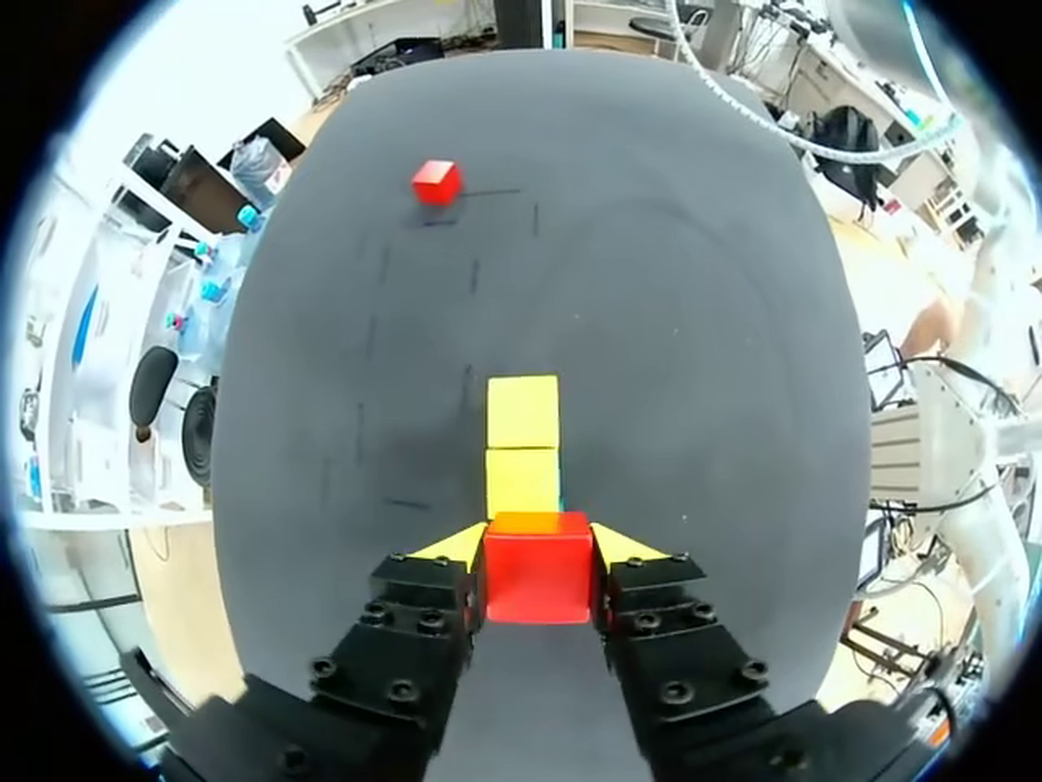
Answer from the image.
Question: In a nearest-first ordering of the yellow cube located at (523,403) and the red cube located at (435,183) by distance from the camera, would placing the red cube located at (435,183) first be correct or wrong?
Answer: wrong

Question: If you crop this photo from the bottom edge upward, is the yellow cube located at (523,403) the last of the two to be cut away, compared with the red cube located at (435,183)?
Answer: no

